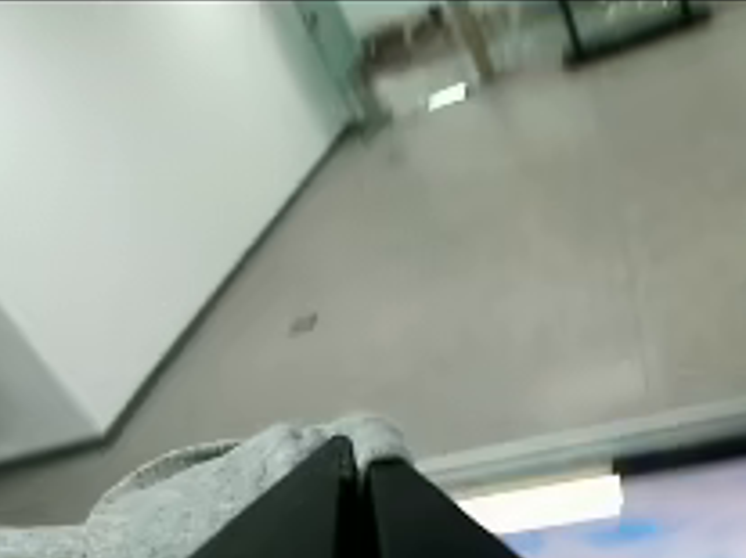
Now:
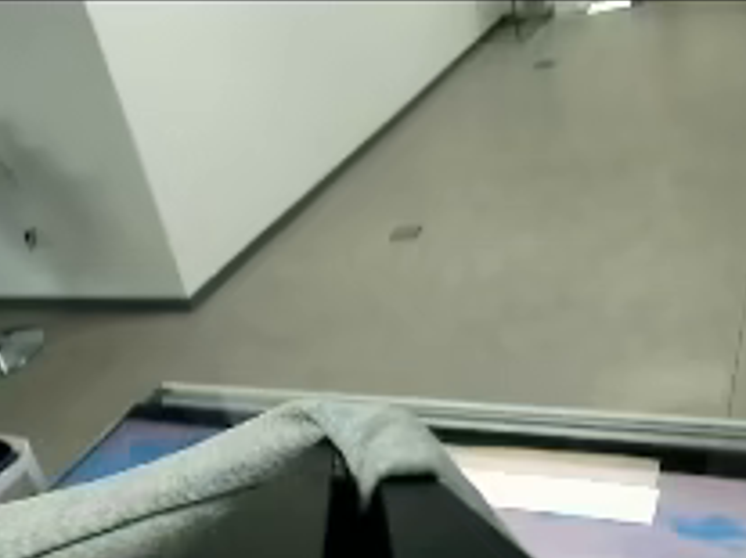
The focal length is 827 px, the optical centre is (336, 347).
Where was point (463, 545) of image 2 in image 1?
on the gripper
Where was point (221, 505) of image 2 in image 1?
moved
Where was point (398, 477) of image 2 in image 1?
on the gripper
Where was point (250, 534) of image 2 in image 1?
on the gripper
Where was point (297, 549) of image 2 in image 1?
on the gripper
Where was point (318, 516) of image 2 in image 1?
on the gripper
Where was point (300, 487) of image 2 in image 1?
on the gripper
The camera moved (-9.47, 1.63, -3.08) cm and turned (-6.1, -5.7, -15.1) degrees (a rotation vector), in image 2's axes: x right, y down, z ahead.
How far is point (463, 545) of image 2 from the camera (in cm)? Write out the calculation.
Same point in image 1: it moves with the camera, so can't triangulate
Depth by eye ≈ 11.2 cm
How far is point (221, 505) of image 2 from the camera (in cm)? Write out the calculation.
Same point in image 1: it moved, so can't triangulate
Depth by eye ≈ 19.7 cm
